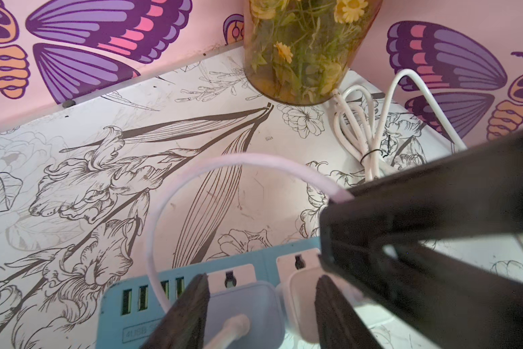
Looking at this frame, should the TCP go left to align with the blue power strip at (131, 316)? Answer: yes
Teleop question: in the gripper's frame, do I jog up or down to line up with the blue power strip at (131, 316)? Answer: down
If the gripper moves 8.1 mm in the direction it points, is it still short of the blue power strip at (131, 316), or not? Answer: yes
